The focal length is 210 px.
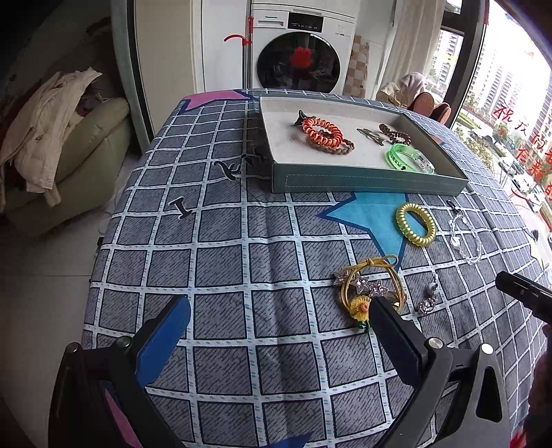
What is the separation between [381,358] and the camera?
4.68 inches

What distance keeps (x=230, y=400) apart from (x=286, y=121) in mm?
344

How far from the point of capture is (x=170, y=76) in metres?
0.658

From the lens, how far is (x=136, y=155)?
40.33 inches

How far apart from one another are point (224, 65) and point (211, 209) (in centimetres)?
120.1

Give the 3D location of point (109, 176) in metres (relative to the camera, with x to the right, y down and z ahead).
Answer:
(-0.725, -0.257, 0.679)

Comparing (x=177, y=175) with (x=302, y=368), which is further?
(x=177, y=175)

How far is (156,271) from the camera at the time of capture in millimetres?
150

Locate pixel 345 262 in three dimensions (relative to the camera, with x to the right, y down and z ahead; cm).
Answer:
(5.4, 2.1, 16.4)

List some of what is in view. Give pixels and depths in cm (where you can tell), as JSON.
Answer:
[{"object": "shallow teal tray", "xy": [365, 180], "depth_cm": 19.8}, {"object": "white washing machine", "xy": [303, 48]}, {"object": "checked tablecloth", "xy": [220, 241], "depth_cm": 17.0}, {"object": "yellow coil hair tie", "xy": [415, 224]}, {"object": "orange coil hair tie", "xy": [322, 132]}, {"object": "brown braided band", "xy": [339, 148]}]

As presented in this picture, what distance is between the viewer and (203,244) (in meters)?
0.167

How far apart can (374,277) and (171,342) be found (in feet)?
0.489

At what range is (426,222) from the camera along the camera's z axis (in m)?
0.195

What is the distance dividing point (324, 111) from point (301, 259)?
0.293 metres

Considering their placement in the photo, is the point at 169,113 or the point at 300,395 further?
the point at 169,113

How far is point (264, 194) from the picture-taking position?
201 mm

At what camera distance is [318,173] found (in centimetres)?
18.5
